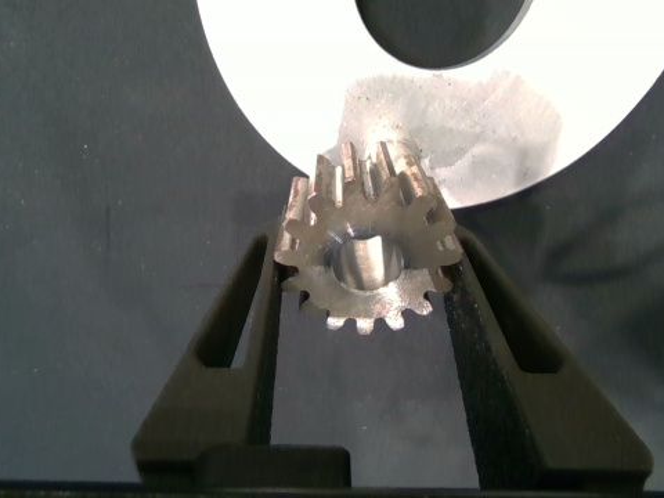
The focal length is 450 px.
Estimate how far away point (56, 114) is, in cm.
14.9
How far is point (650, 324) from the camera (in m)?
0.177
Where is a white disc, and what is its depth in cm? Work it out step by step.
Location: (502, 116)
Edge pixels: (238, 103), (637, 103)
Size in the image = 637 - 238 = 399 px
Real size ≈ 12.4 cm
Depth = focal length × real size / size in the image = 450 × 12.4 / 399 = 14.0 cm
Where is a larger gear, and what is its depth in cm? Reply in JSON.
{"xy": [339, 209], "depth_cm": 9.9}
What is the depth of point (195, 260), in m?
0.172
